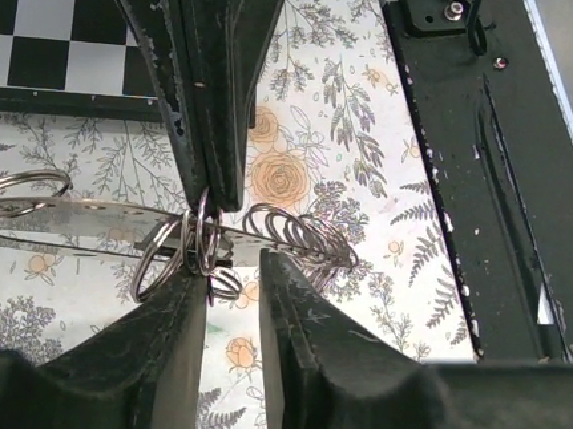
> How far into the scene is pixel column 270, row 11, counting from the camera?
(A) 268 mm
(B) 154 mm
B
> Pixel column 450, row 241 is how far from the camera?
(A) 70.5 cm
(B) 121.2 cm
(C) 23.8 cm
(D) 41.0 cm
D
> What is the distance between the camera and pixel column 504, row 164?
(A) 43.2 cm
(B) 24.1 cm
A
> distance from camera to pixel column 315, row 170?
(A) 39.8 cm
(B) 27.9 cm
A
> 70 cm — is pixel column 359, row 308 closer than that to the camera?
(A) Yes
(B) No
A
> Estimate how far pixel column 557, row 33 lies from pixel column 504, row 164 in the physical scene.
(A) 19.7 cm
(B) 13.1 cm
B
